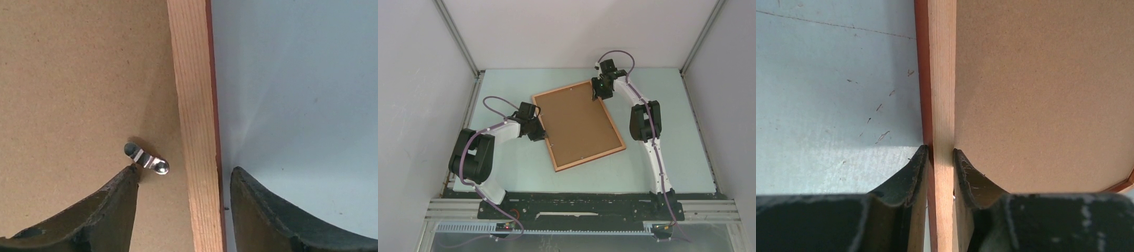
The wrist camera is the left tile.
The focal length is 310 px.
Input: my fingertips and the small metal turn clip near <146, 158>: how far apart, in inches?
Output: about 0.7 inches
